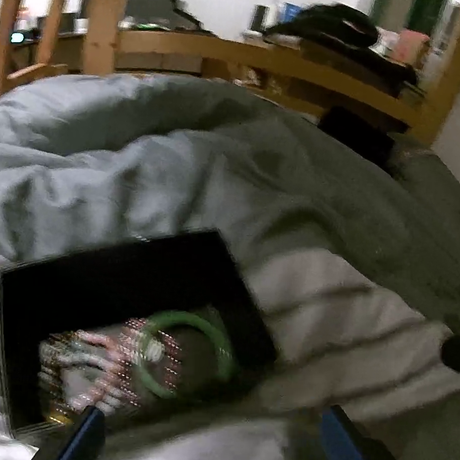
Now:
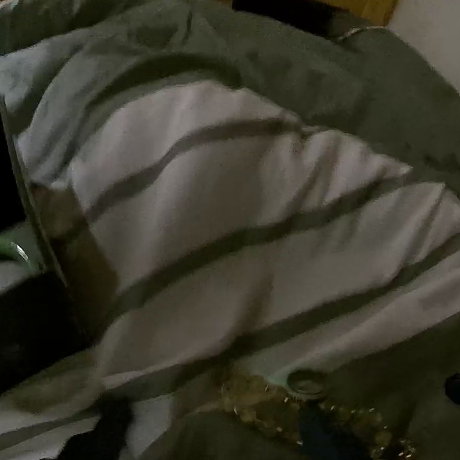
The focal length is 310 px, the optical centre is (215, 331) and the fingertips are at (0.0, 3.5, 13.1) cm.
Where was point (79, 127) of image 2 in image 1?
[246, 252]
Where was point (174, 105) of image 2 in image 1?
[308, 266]
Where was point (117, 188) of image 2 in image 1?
[278, 311]
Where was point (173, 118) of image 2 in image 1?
[308, 275]
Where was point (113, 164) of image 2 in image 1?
[275, 295]
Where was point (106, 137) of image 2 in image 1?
[269, 274]
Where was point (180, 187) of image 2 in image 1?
[312, 322]
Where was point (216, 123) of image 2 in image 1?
[333, 288]
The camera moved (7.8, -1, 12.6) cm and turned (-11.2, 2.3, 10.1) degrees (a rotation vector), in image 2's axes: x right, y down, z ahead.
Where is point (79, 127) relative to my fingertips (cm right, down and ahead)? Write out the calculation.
In image 1: (246, 252)
Lens distortion: too large to triangulate
Depth ≈ 13.3 cm
Right of the camera ≈ -7.6 cm
Down from the camera ≈ -11.3 cm
Offset = (right, down, depth) - fingertips = (-7.6, -11.3, 13.3) - (0.0, 3.5, 13.1) = (-7.6, -14.8, 0.2) cm
Would the fingertips close on that exact spot? no
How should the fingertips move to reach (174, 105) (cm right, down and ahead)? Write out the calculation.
In image 1: (308, 266)
Lens distortion: too large to triangulate
Depth ≈ 11.8 cm
Right of the camera ≈ -1.9 cm
Down from the camera ≈ -10.7 cm
Offset = (right, down, depth) - fingertips = (-1.9, -10.7, 11.8) - (0.0, 3.5, 13.1) = (-1.9, -14.2, -1.3) cm
Would the fingertips close on that exact spot? no
